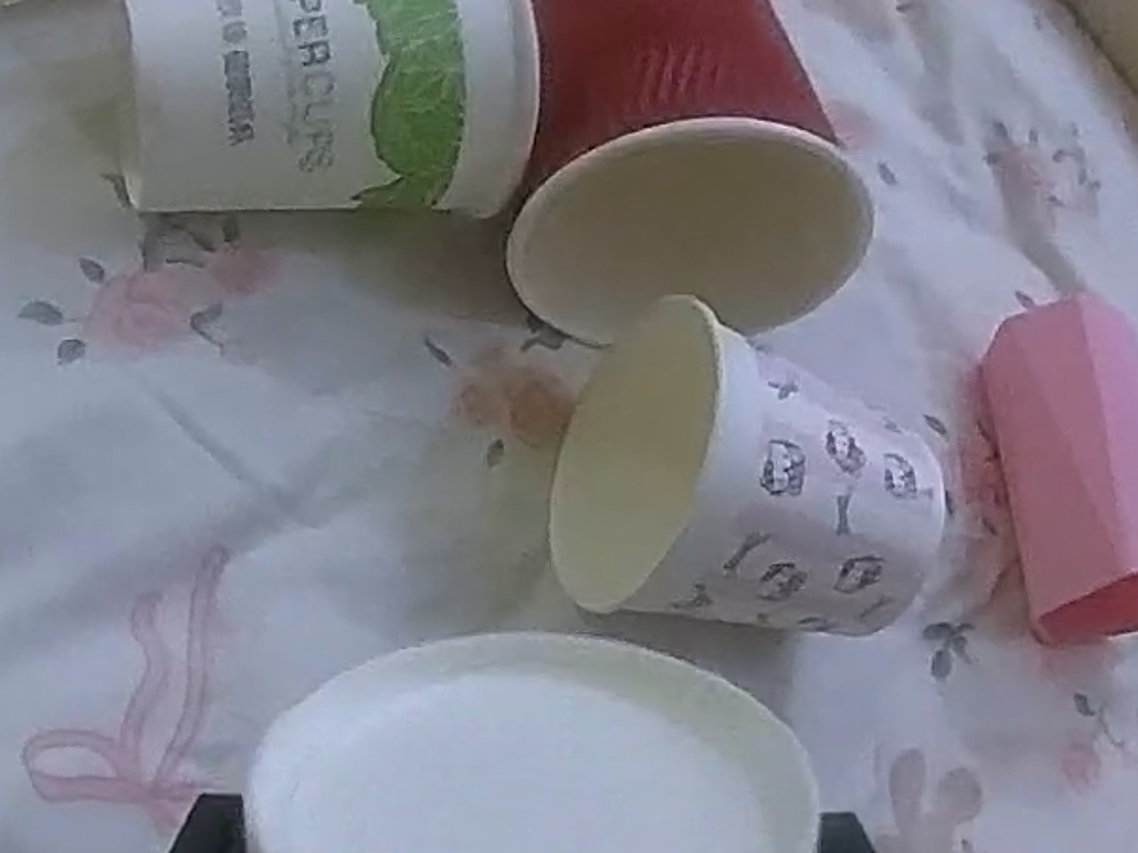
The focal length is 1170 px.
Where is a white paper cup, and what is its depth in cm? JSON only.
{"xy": [719, 482], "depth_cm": 22.7}
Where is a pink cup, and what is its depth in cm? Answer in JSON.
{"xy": [1118, 533], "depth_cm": 30.0}
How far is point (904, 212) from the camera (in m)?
0.380
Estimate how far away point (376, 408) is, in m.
0.264
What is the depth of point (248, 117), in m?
0.220
